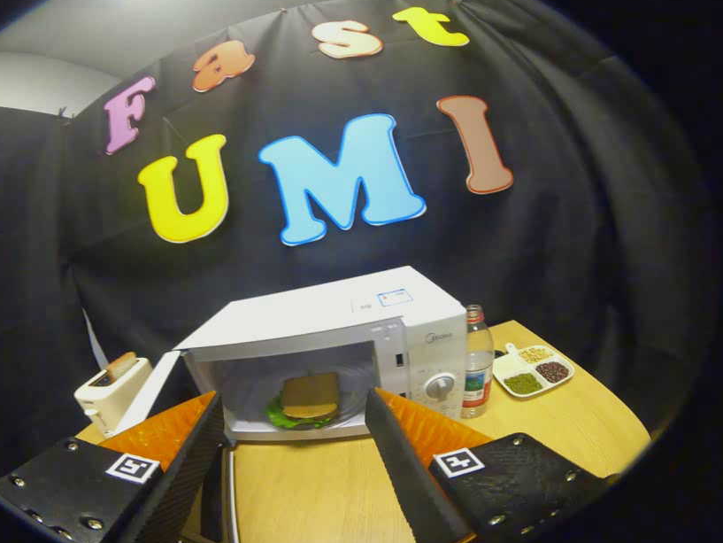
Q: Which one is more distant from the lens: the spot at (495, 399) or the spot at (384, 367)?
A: the spot at (495, 399)
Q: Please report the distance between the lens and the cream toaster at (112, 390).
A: about 33.1 centimeters
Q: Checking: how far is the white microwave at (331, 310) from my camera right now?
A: about 38.5 centimeters
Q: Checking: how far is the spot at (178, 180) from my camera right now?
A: about 64.9 centimeters
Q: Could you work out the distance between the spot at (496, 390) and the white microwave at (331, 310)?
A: about 34.7 centimeters
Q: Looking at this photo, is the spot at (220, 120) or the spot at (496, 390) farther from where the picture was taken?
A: the spot at (220, 120)
